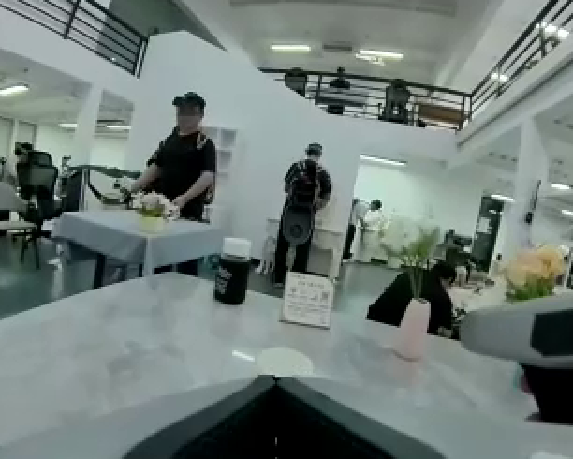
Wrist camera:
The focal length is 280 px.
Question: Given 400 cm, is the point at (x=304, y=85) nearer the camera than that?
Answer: no

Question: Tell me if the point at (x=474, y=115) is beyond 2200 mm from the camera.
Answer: yes

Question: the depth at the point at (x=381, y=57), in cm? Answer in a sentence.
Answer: From the lens, the point at (x=381, y=57) is about 644.7 cm away.

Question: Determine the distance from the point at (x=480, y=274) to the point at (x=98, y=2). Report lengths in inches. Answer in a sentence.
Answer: The estimated distance from the point at (x=98, y=2) to the point at (x=480, y=274) is 297.7 in.

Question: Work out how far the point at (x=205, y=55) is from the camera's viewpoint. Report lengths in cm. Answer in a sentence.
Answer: The range from the camera to the point at (x=205, y=55) is 393.1 cm.

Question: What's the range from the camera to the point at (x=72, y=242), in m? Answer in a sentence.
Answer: The distance between the lens and the point at (x=72, y=242) is 1.355 m.

